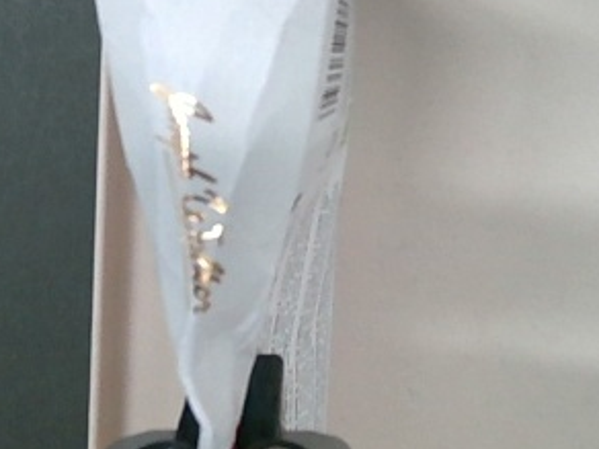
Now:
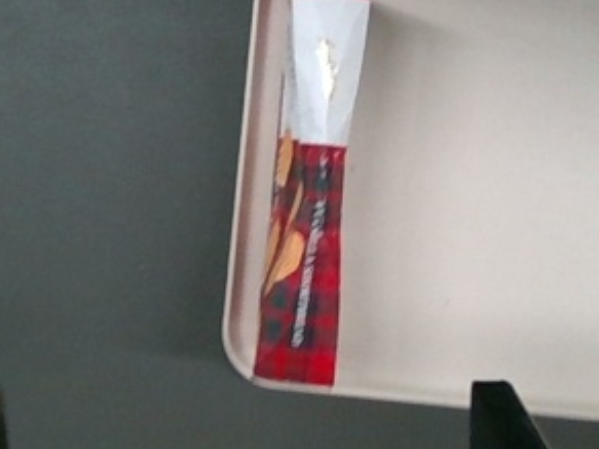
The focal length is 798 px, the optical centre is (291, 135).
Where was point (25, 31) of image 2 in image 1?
out of view
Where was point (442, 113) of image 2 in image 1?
[489, 120]
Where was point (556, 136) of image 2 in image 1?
out of view
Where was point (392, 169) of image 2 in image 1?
[397, 230]
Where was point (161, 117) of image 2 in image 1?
out of view
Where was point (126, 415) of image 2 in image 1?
out of view
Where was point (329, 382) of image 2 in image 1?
out of view
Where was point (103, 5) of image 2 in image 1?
out of view
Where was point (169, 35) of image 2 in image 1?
out of view
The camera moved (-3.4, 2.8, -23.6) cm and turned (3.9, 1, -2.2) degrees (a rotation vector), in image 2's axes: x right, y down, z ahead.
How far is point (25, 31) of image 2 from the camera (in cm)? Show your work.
Match in image 1: out of view, so can't triangulate
Depth by eye ≈ 49.5 cm
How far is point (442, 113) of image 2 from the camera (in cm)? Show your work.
Match in image 1: (489, 120)
Lens distortion: small
With the camera's turn undone = (489, 120) rotated by (-3.9, -1, 2.2) degrees = (474, 182)
Parallax in y = 182 - 113 = 69 px
Pixels from centre = 182 - 135 = 47 px
Depth = (focal length · move down - pixels from centre · move ahead) / parallax = (798 · 2.8 - 47 · (-23.6)) / 69 = (2234.4 - (-1109.2)) / 69 = 3343.6 / 69 = 48.5 cm
